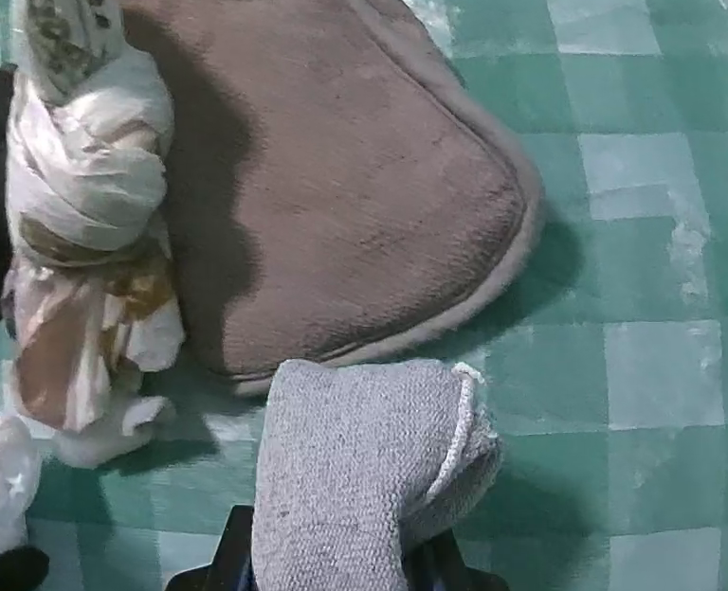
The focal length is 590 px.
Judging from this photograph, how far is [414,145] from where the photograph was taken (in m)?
0.149

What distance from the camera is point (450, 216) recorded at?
14.6 cm

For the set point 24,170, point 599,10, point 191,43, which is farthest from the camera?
point 599,10

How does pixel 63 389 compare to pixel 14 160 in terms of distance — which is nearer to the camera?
pixel 14 160

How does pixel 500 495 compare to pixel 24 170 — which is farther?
pixel 500 495

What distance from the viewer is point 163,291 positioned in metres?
0.145

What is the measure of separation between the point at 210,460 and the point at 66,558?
0.074 m

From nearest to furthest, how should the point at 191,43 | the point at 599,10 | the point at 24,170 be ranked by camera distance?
the point at 24,170 < the point at 191,43 < the point at 599,10

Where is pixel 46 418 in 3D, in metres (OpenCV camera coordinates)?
(-0.097, 0.035, 0.157)

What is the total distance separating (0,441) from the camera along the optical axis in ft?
0.498

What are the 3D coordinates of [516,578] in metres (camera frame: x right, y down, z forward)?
(0.044, 0.079, 0.148)

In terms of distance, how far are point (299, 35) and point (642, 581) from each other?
181 millimetres

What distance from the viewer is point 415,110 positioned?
0.151m

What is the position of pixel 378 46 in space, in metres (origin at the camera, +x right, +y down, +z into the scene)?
(0.005, -0.071, 0.156)

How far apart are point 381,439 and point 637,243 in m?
0.104

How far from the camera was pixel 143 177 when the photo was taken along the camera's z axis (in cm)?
12.8

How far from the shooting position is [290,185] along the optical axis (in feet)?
0.495

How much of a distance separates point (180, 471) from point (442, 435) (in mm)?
108

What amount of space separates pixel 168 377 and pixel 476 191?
0.109m

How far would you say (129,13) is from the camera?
15.0 cm

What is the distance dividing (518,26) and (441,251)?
0.091m

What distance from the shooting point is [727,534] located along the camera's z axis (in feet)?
0.446

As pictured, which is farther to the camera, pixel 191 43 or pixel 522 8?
pixel 522 8
